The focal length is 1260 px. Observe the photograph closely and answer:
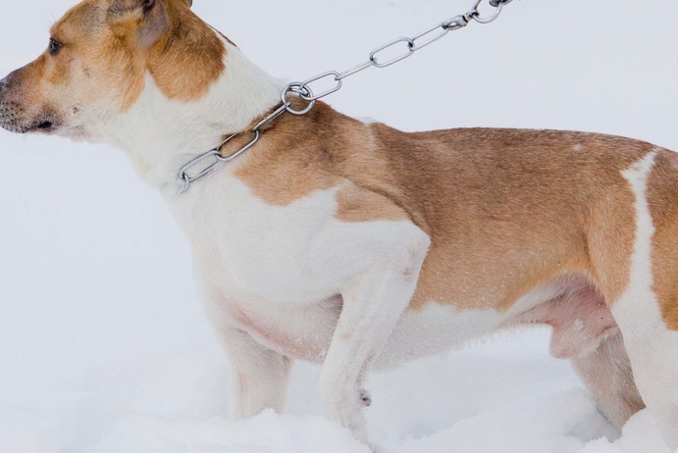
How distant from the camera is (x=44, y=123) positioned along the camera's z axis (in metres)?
3.83

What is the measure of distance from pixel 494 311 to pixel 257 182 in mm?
839

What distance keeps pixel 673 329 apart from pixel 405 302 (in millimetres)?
772

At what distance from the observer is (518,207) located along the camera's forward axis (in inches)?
150

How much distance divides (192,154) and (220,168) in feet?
0.34

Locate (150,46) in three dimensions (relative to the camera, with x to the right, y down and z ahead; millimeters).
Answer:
(-562, -537, 3732)

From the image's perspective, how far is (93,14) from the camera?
12.4 ft

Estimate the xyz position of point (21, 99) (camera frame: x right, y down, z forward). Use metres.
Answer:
(-0.98, -0.39, 3.84)

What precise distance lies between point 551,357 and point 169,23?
2016 millimetres

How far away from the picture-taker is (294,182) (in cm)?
365

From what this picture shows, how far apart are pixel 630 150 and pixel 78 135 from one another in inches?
67.2

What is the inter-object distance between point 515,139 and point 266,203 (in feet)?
2.91

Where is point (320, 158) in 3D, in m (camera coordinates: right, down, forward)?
(-0.06, -0.20, 3.75)

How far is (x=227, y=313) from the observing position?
12.5 ft

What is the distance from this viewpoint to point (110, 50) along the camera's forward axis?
12.3 ft

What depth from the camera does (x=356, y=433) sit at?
367 cm

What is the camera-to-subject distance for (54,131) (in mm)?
3840

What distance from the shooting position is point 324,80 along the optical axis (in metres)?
9.98
